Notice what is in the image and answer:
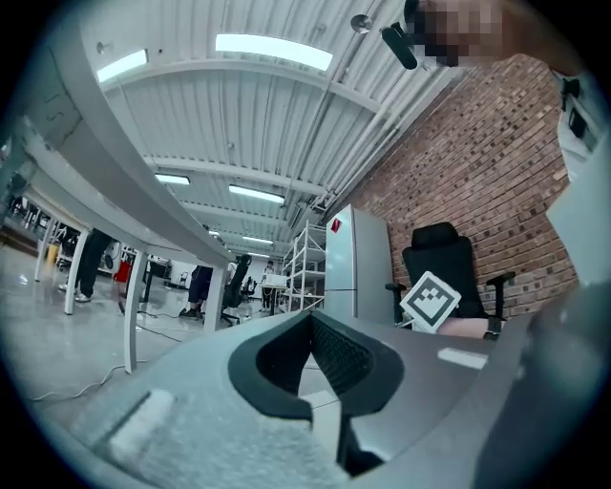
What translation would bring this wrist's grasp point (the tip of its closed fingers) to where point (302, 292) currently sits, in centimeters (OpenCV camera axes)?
(-8.8, 77.9, 208.6)

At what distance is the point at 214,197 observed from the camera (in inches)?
141.73

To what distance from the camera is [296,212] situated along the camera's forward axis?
11.940 feet

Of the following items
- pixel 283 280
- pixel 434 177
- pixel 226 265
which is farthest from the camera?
pixel 283 280

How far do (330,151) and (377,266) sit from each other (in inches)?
80.40

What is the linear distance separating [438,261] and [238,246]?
555.7cm

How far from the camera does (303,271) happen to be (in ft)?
7.640

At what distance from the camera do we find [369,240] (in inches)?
53.57

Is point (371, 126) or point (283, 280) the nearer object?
point (371, 126)

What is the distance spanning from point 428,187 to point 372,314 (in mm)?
1291

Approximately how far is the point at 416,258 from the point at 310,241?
202.5cm

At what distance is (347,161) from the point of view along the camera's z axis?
198.1 centimetres

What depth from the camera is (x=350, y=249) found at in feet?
4.123

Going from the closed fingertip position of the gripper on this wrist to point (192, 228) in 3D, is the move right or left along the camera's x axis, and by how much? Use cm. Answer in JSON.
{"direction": "left", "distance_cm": 29.8}

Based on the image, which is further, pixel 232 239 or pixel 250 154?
pixel 232 239

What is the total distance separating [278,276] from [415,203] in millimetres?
2771

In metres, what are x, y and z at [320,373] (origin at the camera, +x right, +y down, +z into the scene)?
(0.096, 0.991, 0.841)

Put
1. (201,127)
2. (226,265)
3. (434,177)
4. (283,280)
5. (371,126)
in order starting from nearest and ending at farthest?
(226,265) < (434,177) < (371,126) < (201,127) < (283,280)

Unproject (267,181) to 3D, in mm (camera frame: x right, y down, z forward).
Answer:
(-795, -1171, 2752)

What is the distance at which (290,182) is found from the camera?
277.2 cm

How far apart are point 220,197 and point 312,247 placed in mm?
2962

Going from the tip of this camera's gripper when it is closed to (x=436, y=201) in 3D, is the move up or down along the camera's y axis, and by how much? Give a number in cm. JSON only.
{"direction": "up", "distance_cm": 40.2}

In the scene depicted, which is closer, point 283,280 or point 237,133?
point 237,133

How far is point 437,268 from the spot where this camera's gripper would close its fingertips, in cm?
108.2

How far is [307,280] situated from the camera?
3155 millimetres

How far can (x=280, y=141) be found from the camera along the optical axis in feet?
6.958

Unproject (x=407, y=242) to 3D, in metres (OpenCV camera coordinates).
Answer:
(1.011, 0.022, 1.298)
